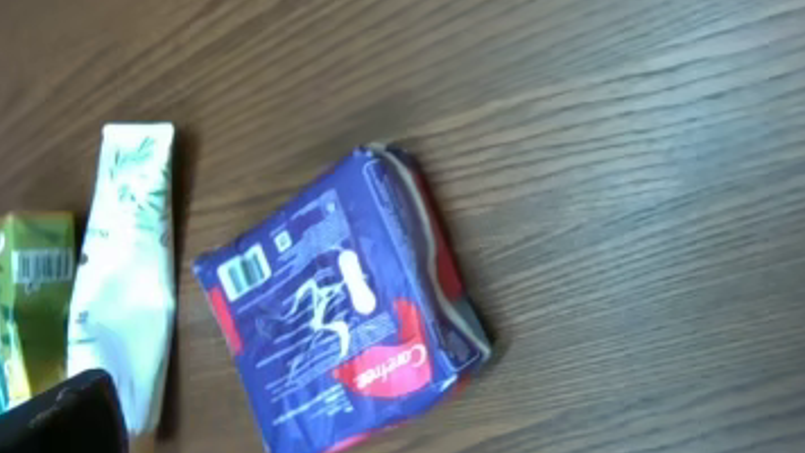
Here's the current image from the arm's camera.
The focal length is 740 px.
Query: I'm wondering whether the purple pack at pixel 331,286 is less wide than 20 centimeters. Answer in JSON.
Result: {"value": true}
